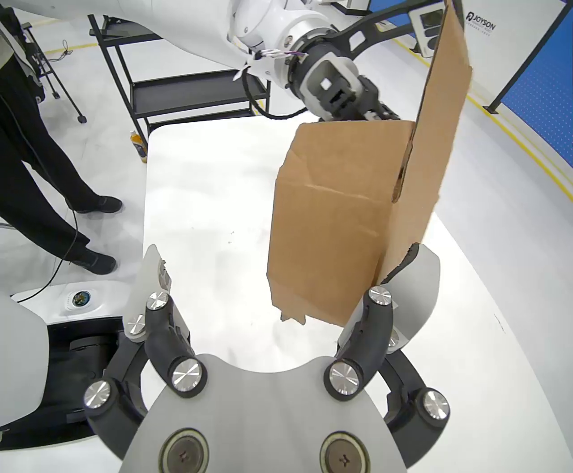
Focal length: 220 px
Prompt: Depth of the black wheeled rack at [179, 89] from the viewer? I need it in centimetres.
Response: Roughly 117.2 centimetres

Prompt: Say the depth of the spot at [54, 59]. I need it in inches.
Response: Roughly 80.7 inches

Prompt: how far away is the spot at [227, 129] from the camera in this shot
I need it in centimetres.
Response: Roughly 55.2 centimetres

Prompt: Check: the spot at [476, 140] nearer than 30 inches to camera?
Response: No

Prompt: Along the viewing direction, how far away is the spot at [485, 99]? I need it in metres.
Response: Roughly 1.982 metres

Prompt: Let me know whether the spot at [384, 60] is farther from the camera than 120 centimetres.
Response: Yes

